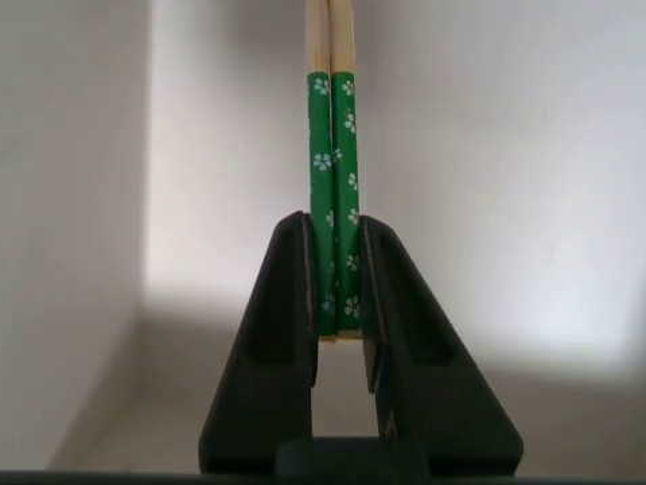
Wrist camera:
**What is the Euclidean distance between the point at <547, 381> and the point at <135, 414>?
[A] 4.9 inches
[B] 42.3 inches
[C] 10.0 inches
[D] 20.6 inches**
C

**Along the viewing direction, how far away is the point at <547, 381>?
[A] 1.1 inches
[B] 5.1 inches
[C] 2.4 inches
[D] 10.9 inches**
D

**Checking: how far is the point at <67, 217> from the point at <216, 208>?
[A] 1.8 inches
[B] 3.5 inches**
B

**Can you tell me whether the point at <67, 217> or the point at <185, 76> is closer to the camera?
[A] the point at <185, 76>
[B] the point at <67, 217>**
B

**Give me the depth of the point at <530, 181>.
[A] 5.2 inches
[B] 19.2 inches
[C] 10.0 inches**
C

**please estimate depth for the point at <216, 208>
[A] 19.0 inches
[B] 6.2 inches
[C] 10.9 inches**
C

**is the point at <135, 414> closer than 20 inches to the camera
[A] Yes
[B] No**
A

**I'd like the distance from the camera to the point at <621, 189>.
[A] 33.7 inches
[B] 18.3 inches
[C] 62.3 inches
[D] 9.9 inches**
D

